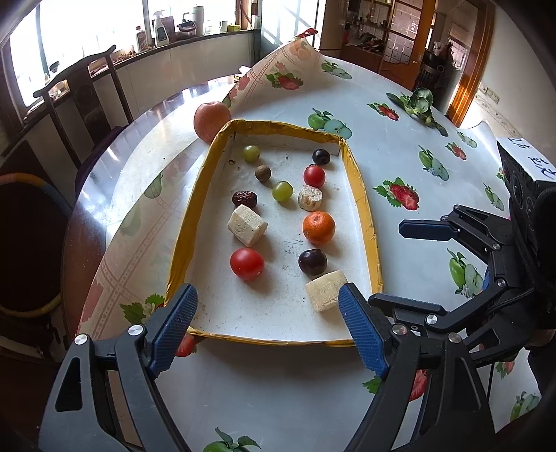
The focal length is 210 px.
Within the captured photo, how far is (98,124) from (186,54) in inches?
27.99

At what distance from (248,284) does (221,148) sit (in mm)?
185

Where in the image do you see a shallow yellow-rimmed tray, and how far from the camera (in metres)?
(368, 223), 0.217 metres

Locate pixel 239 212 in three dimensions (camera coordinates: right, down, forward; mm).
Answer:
(-29, -16, 218)

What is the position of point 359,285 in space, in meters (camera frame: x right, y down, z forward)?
(0.098, 0.061, 0.210)

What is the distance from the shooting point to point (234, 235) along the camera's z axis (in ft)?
0.783

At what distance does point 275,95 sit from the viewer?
0.416m

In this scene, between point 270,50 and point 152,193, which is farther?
point 270,50

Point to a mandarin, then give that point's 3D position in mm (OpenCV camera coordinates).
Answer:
(319,228), at (53, 0, 217)

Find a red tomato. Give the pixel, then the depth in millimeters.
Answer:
[247, 263], 194 millimeters

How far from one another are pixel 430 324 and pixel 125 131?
2.206 ft

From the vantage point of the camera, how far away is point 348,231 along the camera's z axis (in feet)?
0.813

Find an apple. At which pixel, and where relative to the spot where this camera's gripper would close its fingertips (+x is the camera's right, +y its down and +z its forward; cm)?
(212, 120), offset (-9.1, -21.3, 18.5)

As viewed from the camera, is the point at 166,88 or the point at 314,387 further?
the point at 166,88

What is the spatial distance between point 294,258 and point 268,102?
0.357 meters

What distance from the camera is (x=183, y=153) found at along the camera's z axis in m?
0.316

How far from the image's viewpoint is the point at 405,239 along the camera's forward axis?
0.250m

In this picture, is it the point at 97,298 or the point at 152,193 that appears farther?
the point at 152,193

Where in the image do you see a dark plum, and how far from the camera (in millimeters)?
[313,261], 203 millimeters

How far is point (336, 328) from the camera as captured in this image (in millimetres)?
184

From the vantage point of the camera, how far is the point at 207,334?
139 mm

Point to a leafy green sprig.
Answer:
(419, 104)

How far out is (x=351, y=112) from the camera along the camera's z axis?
0.398 metres
